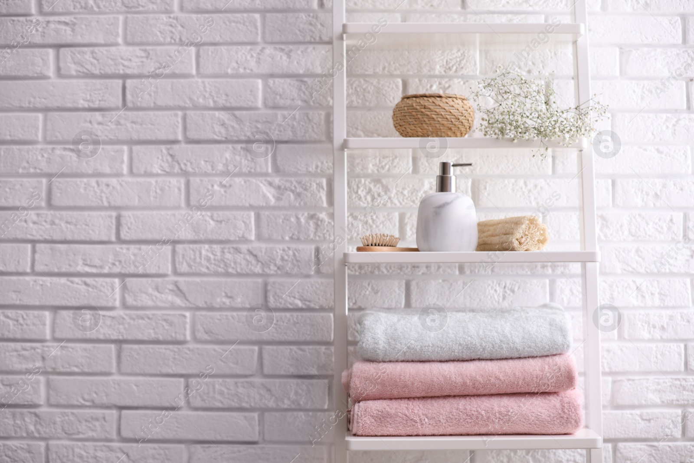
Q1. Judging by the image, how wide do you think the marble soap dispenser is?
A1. About 0.4 ft.

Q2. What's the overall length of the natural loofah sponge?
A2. About 0.5 ft.

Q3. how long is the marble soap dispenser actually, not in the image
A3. About 0.6 ft.

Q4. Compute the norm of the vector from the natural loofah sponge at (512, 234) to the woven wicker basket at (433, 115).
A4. About 0.9 ft.

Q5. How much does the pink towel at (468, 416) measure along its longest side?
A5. About 1.5 ft.

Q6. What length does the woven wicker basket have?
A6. About 0.5 ft.

